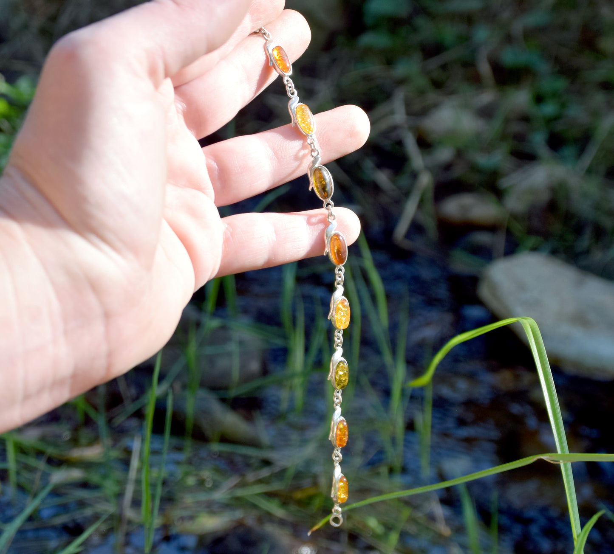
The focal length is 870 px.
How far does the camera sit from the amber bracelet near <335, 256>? The depth is 31.9cm.
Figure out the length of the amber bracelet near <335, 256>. Around 18.3cm long.
